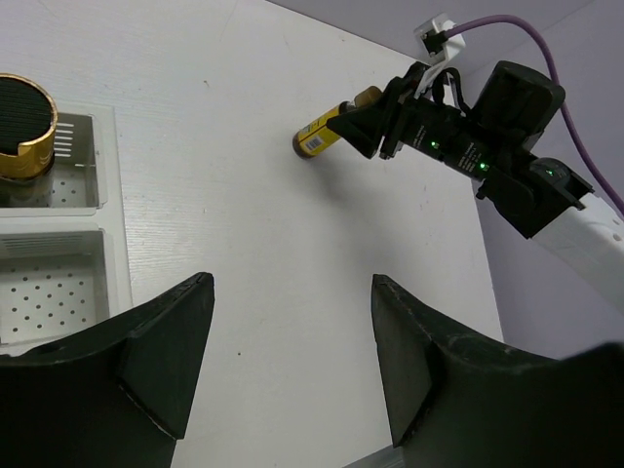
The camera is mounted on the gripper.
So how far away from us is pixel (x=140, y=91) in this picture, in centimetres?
45.5
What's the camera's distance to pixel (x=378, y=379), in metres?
0.572
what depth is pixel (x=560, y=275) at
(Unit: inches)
29.4
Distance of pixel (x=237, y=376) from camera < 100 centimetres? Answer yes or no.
Yes
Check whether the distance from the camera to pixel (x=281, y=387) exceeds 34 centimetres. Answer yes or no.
Yes
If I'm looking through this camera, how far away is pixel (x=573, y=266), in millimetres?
372
